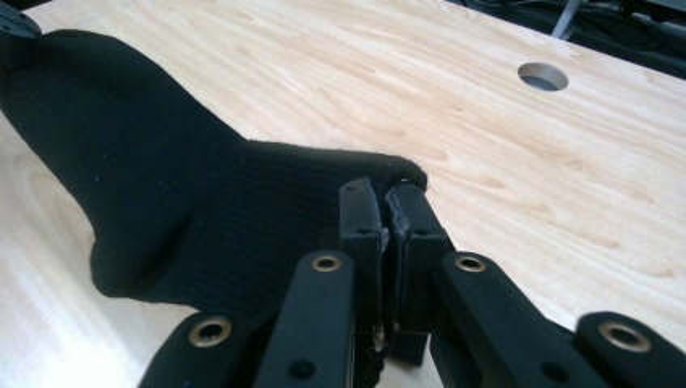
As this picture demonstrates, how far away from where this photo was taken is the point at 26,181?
0.27m

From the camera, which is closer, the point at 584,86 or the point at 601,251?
the point at 601,251

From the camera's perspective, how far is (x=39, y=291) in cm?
22.0

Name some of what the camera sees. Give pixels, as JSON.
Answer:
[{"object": "sock", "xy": [148, 194]}]

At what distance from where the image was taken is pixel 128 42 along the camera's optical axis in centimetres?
39.1

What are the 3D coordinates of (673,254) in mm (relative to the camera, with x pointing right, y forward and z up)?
(226, 237, -41)

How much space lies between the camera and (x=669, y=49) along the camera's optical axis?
1524mm

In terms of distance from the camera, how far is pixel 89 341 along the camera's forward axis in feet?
0.67

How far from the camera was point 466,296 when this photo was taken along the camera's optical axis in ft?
0.20

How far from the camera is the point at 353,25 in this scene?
16.35 inches

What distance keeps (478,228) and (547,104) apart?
0.17 meters

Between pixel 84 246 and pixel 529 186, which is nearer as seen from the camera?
pixel 84 246

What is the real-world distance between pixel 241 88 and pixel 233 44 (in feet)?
0.27

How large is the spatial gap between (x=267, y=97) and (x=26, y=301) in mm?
234

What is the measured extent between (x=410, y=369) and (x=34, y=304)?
23.0cm

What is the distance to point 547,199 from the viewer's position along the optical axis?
0.868 ft

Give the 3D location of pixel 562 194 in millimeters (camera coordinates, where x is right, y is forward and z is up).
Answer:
(169, 267, 0)

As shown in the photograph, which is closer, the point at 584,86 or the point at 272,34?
the point at 584,86
